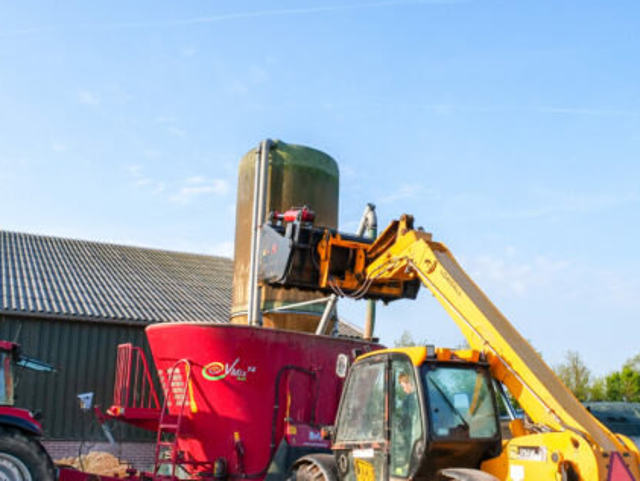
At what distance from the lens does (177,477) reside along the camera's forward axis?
9361 millimetres

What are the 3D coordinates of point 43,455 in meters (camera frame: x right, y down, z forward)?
(-3.00, 2.34, 8.16)

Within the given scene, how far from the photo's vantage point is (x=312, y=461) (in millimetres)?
7310

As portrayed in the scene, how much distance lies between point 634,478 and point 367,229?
6.50m

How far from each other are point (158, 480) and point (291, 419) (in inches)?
68.7

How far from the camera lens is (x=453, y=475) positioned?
5275 millimetres

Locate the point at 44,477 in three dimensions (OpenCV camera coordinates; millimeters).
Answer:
(-2941, 2534, 8022)

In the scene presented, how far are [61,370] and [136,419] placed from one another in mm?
5624

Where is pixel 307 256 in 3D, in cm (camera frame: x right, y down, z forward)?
(-13, 17, 794)

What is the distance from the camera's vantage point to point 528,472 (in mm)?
5275

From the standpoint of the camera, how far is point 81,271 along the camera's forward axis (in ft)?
59.8

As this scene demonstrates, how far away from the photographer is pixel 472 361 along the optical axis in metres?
6.10

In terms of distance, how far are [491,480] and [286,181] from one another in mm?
7864

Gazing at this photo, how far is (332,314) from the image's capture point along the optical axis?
10.7 metres

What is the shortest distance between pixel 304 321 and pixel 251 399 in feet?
8.74

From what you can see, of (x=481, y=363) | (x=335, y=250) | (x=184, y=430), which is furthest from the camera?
(x=184, y=430)

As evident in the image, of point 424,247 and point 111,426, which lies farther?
point 111,426

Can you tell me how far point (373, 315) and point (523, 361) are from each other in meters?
5.95

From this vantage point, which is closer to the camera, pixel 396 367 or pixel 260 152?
pixel 396 367

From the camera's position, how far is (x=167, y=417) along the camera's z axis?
31.7ft

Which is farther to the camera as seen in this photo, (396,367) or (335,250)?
(335,250)

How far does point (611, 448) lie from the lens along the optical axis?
5014 millimetres

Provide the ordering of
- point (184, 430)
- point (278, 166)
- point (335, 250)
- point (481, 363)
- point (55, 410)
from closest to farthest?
point (481, 363) < point (335, 250) < point (184, 430) < point (278, 166) < point (55, 410)
